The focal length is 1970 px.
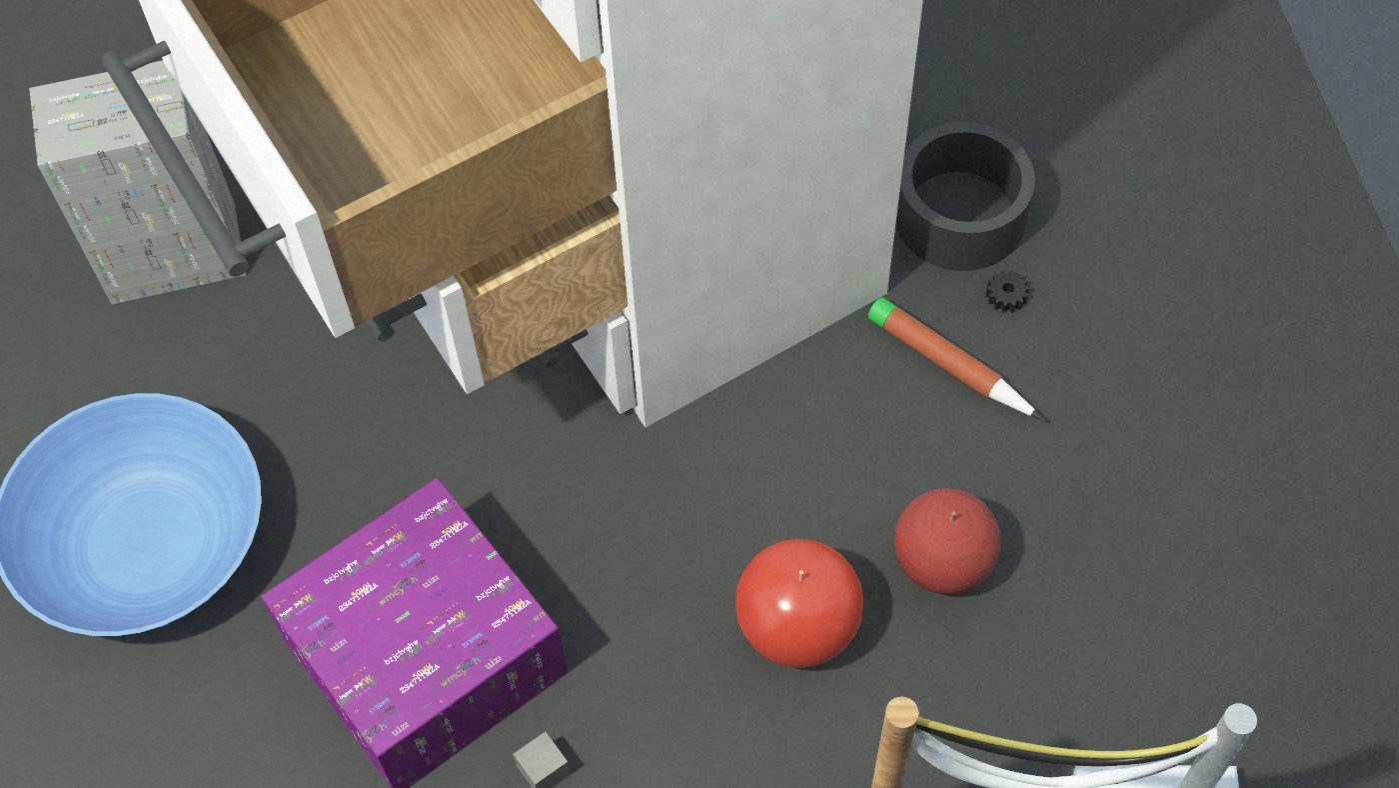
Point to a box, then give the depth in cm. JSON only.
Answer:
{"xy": [418, 634], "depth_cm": 117.7}

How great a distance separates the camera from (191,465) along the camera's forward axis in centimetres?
130.5

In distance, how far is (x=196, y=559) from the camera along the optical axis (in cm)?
128.1

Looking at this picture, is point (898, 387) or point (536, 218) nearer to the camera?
point (536, 218)

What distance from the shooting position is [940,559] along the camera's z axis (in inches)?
47.96

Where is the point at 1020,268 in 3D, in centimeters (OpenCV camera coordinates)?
(22.6, -8.8, 138.4)

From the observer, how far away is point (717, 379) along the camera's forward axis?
133.2cm

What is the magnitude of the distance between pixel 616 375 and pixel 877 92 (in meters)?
0.258

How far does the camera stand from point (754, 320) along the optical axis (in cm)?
129.5

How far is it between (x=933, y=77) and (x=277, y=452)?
1.819ft

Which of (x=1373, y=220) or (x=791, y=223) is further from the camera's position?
(x=1373, y=220)

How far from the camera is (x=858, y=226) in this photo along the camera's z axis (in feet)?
4.179

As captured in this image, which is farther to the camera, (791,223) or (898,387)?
(898,387)

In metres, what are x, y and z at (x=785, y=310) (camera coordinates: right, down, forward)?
(0.058, -0.056, 1.309)

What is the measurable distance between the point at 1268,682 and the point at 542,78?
22.99 inches

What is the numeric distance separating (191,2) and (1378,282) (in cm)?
82.2

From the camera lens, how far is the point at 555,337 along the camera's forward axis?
3.931 feet

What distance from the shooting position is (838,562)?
1.207 m
